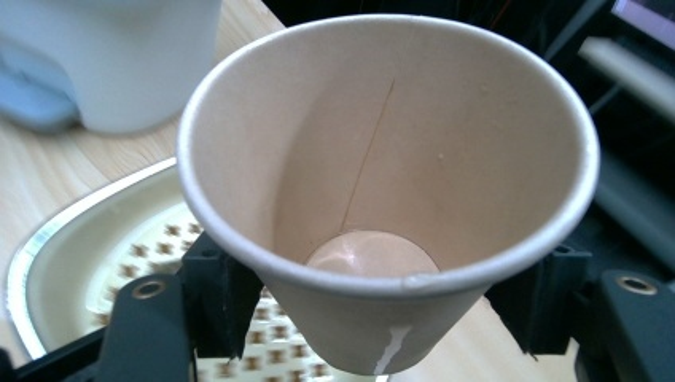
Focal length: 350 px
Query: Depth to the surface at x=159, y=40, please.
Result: 27.9 centimeters
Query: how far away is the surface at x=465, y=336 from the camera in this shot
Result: 32.2 centimeters
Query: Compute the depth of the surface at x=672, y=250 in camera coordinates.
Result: 148.6 centimeters
